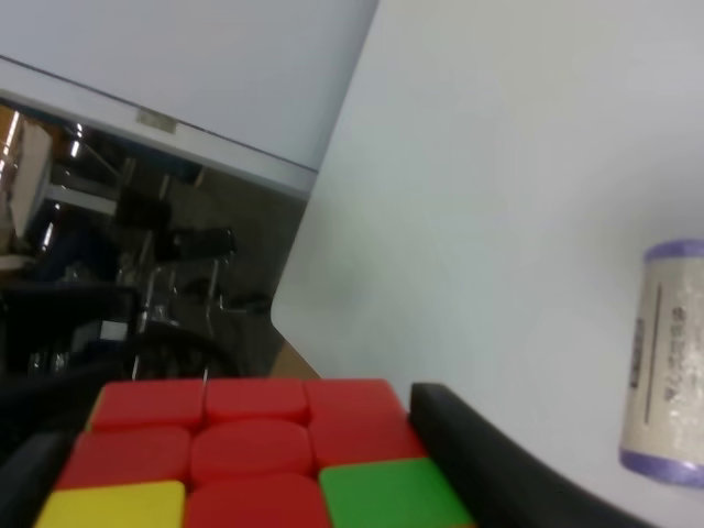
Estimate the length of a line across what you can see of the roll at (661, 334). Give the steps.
Real span ≈ 12.5 cm
Edge pixels: (661, 243), (661, 482)
Span in the image = 482 − 243 = 239 px
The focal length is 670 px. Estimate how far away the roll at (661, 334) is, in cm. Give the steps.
Depth = focal length × real span ÷ span in the image = 670 × 12.5 ÷ 239 = 35.0 cm
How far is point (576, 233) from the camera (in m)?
0.47
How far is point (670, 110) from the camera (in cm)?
42.7
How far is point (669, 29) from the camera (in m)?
0.44
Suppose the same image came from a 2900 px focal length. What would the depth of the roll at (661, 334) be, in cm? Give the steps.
Depth = focal length × real span ÷ span in the image = 2900 × 12.5 ÷ 239 = 151.7 cm
